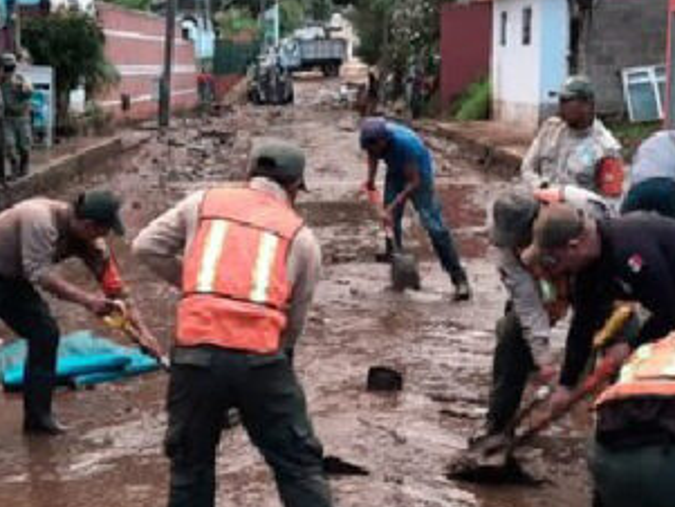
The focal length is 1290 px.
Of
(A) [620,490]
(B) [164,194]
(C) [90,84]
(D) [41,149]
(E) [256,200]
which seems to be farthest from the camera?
(C) [90,84]

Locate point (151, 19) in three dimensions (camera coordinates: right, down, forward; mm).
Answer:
(-6133, -7708, 43034)

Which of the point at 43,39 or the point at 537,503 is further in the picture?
the point at 43,39

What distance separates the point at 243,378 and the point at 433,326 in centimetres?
557

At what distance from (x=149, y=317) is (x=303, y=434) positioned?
5965 millimetres

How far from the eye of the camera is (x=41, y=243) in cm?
635

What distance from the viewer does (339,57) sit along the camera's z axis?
72.6 metres

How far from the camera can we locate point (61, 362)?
8.28 meters

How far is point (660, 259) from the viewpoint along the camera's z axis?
463 centimetres

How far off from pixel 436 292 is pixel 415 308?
763 mm

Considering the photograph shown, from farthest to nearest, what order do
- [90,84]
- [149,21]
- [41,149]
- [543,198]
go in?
[149,21], [90,84], [41,149], [543,198]

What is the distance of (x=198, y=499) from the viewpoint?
463 cm

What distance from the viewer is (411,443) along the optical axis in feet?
22.1

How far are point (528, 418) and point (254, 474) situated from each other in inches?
58.8

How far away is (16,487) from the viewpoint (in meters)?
6.19

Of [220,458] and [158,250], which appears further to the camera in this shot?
[220,458]

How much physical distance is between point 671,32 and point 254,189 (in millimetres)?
16982

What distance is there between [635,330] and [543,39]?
23078 millimetres

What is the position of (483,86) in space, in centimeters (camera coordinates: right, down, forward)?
(389, -444, 3466)

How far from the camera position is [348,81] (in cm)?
5923

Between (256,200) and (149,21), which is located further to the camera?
(149,21)

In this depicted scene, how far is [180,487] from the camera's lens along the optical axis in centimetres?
460

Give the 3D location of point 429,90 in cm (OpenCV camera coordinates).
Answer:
(271, -478, 3831)
